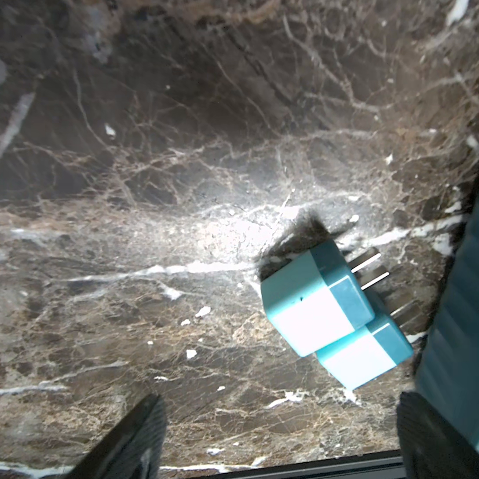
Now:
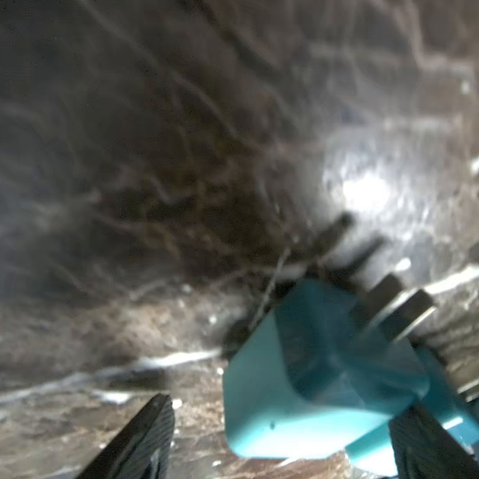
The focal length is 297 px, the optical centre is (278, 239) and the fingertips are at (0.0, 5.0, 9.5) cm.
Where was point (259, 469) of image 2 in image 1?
[252, 406]
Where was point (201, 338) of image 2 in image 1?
[233, 253]
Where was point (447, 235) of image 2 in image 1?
[379, 203]
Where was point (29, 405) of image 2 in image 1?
[120, 287]
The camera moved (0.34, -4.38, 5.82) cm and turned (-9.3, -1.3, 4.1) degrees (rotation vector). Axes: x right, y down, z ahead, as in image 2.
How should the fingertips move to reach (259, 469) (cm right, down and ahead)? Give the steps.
In image 1: (252, 406)
Lens distortion: small
Corrected for the turn = (252, 406) rotated by (9.3, 1.3, -4.1) degrees = (270, 348)
Shift in y = 348 - 469 = -121 px
Pixels from centre = 348 - 239 = 109 px
Depth = (focal length × move down - pixels from centre × move ahead) / shift = (297 × (-4.38) - 109 × 5.82) / (-121) = (-1300.86 - 634.38) / (-121) = -1935.24 / (-121) = 16.0 cm
Right of the camera ≈ -1.0 cm
Down from the camera ≈ 11.6 cm
From the fingertips = (right, down, depth) - fingertips = (-1.0, 11.6, 16.0) - (0.0, 5.0, 9.5) = (-1.0, 6.6, 6.5) cm
Between the fingers? no
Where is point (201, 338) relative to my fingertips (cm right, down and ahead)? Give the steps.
In image 1: (233, 253)
Lens distortion: small
Corrected for the turn = (233, 253) rotated by (9.3, 1.3, -4.1) degrees = (239, 208)
Shift in y = 208 - 338 = -130 px
Pixels from centre = 208 - 239 = -31 px
Depth = (focal length × move down - pixels from centre × move ahead) / shift = (297 × (-4.38) - (-31) × 5.82) / (-130) = (-1300.86 - (-180.42)) / (-130) = -1120.44 / (-130) = 8.6 cm
Right of the camera ≈ -2.2 cm
Down from the camera ≈ 2.7 cm
From the fingertips = (right, down, depth) - fingertips = (-2.2, 2.7, 8.6) - (0.0, 5.0, 9.5) = (-2.2, -2.3, -0.9) cm
Between the fingers? no
